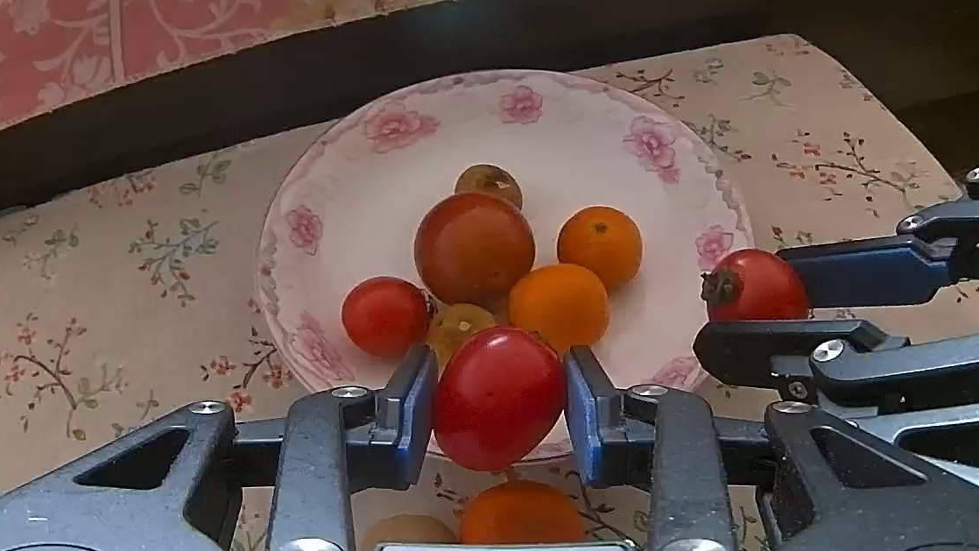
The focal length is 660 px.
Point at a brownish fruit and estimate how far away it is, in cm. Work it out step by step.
Pixel: (475, 246)
Edge pixels: (430, 289), (513, 206)
Size in the image = sqrt((513 - 430)**2 + (289 - 206)**2) = 117 px
Actual size ~ 4.0 cm
Depth = focal length * actual size / size in the image = 660 * 4.0 / 117 = 22.6 cm
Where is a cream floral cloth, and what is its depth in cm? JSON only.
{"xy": [23, 341], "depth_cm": 23.0}
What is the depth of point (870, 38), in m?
0.41
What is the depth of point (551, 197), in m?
0.28
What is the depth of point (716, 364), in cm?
15.9
